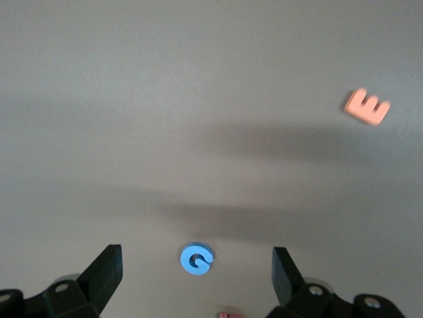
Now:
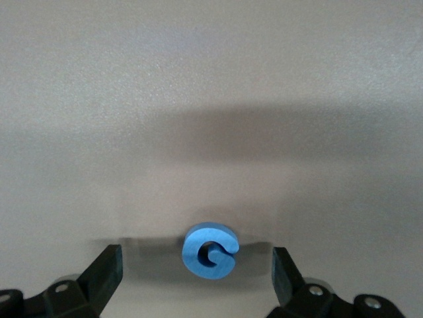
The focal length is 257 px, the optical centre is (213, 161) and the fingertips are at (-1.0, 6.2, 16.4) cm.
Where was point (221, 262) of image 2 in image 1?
[202, 266]
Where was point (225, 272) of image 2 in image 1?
[203, 271]
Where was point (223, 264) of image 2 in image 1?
[203, 267]
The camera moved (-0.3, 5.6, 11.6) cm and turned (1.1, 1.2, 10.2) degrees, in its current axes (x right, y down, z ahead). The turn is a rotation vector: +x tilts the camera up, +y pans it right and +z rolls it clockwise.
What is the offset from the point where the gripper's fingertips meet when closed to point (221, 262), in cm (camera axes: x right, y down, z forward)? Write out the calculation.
Match in image 1: (202, 266)
Lens distortion: small, but the shift is too small to rely on once the turn is undone
Depth by eye ≈ 14.5 cm
Right of the camera = (x - centre x) * depth / focal length = (221 - 213) * 14.5 / 257 = 0.5 cm
Down from the camera = (y - centre y) * depth / focal length = (262 - 161) * 14.5 / 257 = 5.7 cm
Offset = (right, down, depth) - fingertips = (0.5, 5.7, 14.5) - (-1.0, 6.2, 16.4) = (1.5, -0.5, -1.9) cm
Between the fingers? yes
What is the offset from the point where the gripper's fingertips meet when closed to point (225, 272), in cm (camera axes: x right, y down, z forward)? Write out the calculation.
Match in image 1: (203, 271)
Lens distortion: small
Without the rotation = (203, 271) rotated by (-1.1, -1.2, -10.2) degrees = (218, 277)
Shift in x = 218 - 225 = -7 px, too small to triangulate
Depth by eye ≈ 14.6 cm
Right of the camera = (x - centre x) * depth / focal length = (225 - 213) * 14.6 / 257 = 0.7 cm
Down from the camera = (y - centre y) * depth / focal length = (272 - 161) * 14.6 / 257 = 6.3 cm
Offset = (right, down, depth) - fingertips = (0.7, 6.3, 14.6) - (-1.0, 6.2, 16.4) = (1.7, 0.1, -1.8) cm
Between the fingers? yes
